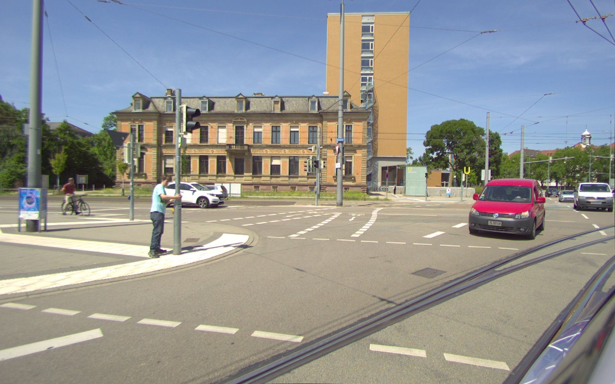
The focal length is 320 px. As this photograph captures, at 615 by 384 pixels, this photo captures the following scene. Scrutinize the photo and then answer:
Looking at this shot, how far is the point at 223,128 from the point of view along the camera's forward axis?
45.2 m

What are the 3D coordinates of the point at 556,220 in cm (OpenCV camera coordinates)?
(1103, 136, 1387)

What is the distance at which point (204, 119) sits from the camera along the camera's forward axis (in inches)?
1778

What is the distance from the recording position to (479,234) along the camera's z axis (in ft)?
32.7

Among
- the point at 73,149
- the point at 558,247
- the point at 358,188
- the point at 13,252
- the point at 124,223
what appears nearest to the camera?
the point at 13,252

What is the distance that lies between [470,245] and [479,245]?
0.73ft

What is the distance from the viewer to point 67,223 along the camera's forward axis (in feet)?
37.5

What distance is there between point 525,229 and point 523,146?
4763cm

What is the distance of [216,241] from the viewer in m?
8.47

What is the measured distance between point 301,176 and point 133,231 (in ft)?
114

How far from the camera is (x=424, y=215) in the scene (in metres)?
15.0

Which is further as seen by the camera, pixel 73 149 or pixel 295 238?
pixel 73 149

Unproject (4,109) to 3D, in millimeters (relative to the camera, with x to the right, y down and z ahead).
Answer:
(-66757, -16977, 70871)

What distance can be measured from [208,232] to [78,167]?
50.7m

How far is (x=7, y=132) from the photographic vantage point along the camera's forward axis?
4398 cm

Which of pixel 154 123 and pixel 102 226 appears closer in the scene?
pixel 102 226

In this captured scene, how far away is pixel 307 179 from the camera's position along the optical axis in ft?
145

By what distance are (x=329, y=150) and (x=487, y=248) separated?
118 ft

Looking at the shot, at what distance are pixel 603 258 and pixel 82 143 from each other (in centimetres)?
5784

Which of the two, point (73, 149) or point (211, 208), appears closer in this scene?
point (211, 208)

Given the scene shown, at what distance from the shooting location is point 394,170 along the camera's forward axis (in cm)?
7349

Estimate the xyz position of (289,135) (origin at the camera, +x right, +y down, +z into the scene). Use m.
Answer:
(-1.98, -7.12, 44.27)

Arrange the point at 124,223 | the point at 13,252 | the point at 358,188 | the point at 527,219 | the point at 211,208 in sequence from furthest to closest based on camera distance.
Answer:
the point at 358,188 > the point at 211,208 > the point at 124,223 > the point at 527,219 > the point at 13,252
